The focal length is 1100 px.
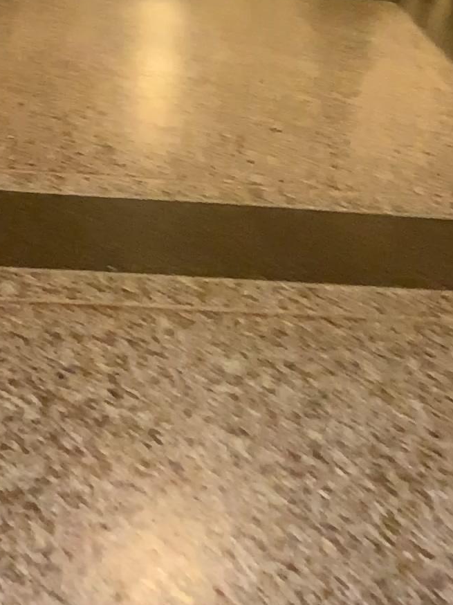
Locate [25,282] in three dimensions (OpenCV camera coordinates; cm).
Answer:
(-53, -6, 294)

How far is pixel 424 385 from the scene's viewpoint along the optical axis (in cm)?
263

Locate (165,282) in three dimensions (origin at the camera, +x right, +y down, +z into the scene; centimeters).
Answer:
(-17, -6, 302)

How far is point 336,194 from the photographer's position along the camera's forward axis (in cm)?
364

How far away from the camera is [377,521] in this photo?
2150 millimetres

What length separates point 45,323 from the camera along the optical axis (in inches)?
108

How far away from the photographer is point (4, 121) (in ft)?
13.3

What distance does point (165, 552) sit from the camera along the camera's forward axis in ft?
6.61

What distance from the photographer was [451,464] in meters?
2.34

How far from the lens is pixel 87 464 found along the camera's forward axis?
2229mm

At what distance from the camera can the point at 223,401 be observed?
2.48 metres

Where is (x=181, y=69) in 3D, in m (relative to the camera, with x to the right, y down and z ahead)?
(-0.20, -1.03, 4.83)
